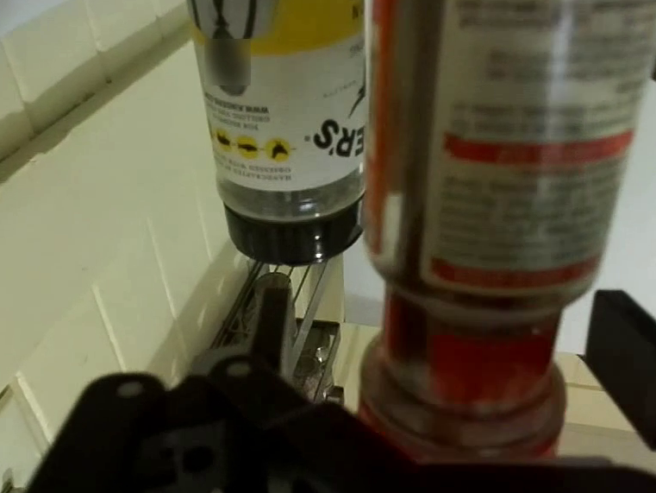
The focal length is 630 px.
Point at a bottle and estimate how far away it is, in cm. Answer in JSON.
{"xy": [514, 134], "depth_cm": 8.3}
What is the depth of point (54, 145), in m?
0.355
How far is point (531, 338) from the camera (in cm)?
10.7
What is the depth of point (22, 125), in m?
0.353
